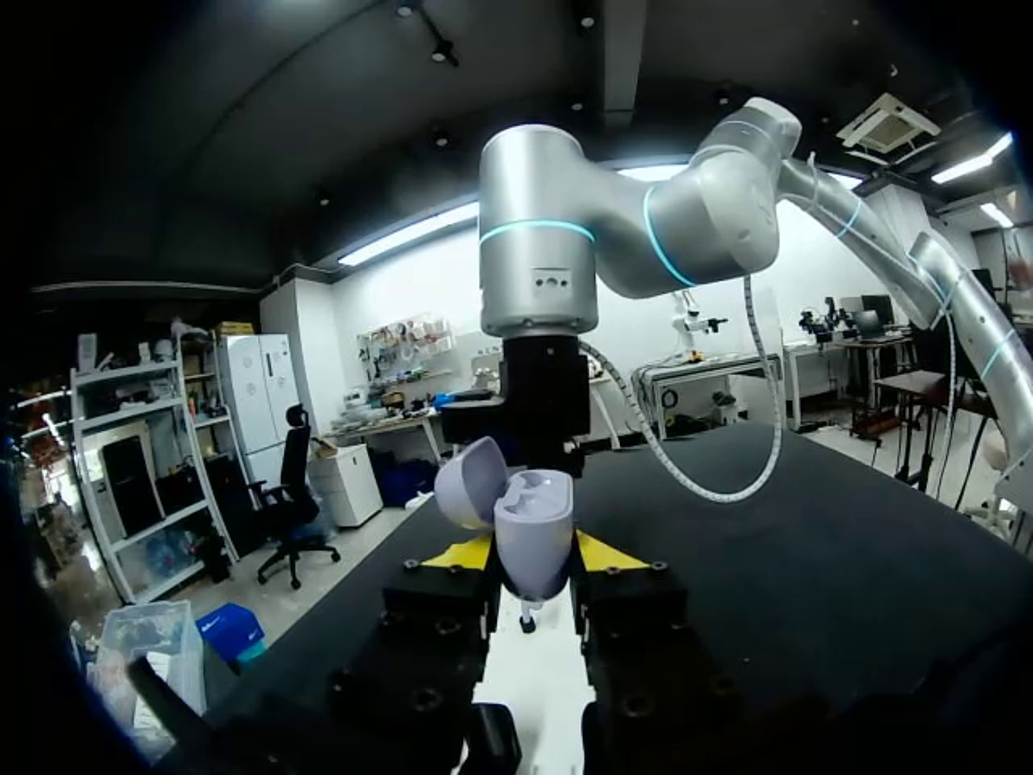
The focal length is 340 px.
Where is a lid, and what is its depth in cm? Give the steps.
Position in the image: (472, 480)
Endpoints: (434, 483), (506, 483)
Span in the image = 506 - 434 = 72 px
Physical span ~ 2.4 cm
Distance = focal length * physical span / span in the image = 340 * 2.4 / 72 = 11.3 cm
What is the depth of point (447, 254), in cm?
313.5
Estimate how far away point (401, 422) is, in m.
2.741
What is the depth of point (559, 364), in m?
0.248
